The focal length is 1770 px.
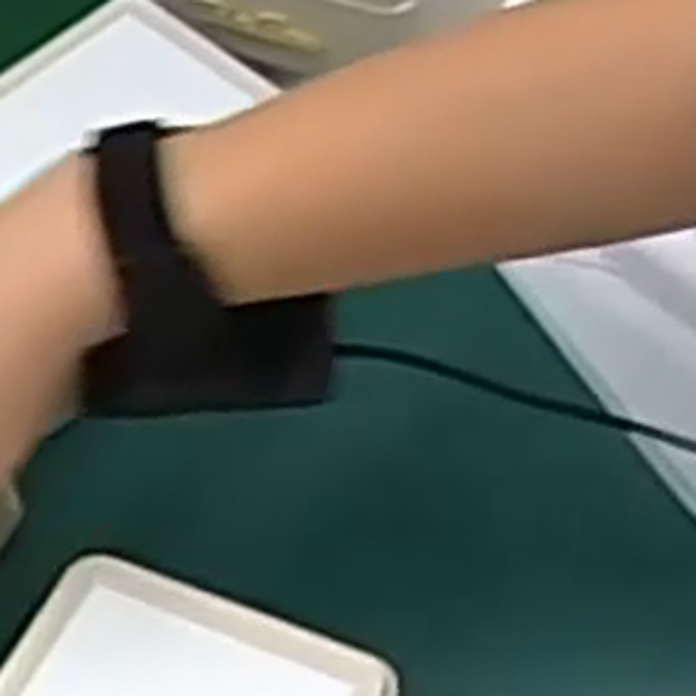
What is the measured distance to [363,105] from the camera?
44.7cm

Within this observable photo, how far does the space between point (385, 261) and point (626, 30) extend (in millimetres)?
88

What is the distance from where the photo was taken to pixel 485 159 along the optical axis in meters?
0.440

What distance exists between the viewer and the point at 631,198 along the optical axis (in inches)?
17.69

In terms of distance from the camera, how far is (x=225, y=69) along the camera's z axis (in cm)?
63.2

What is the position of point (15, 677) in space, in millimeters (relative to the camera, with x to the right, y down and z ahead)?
(-89, 88, 502)

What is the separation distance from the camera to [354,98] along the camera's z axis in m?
0.449

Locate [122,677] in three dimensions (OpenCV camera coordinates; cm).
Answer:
(-5.9, 8.7, 49.4)

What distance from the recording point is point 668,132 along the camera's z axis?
0.433m

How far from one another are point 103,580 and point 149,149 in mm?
124

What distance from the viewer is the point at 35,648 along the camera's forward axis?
19.89 inches

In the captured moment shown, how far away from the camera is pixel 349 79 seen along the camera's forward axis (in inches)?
17.83

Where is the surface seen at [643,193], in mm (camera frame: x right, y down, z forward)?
(75, -39, 447)

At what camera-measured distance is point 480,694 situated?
1.762 ft
